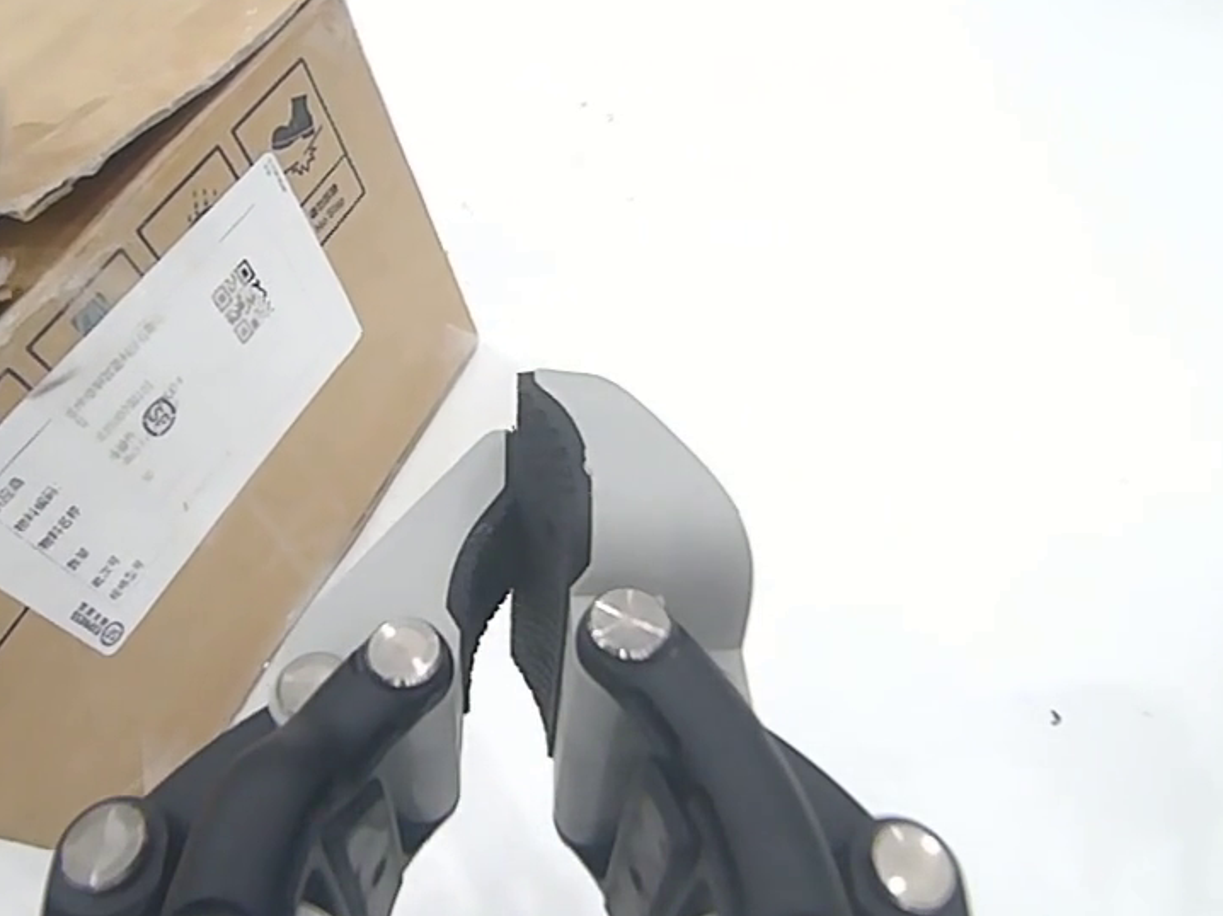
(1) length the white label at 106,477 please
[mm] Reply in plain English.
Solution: I make the white label at 106,477 about 131mm.
